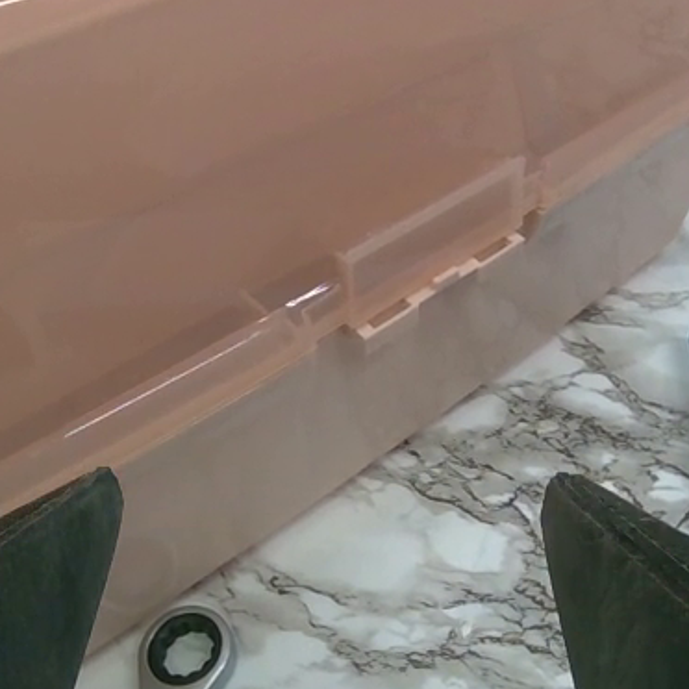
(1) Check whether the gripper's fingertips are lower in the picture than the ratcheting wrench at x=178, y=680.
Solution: no
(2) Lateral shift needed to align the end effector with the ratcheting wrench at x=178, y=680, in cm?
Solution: 5.6 left
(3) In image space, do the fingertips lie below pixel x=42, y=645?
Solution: no
